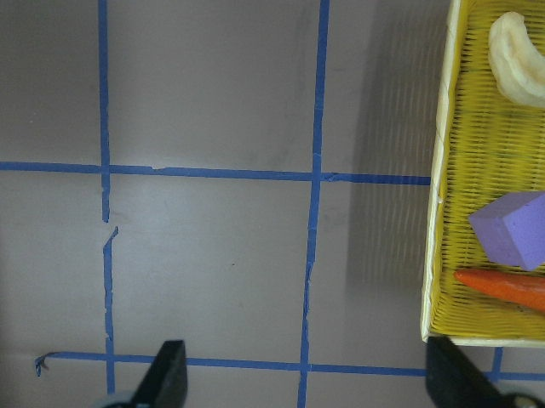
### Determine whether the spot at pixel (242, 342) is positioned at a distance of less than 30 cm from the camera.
nope

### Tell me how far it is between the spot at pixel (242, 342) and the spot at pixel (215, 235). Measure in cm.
around 13.7 cm

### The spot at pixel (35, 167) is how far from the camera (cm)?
around 45.8 cm

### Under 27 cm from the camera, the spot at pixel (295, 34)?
nope

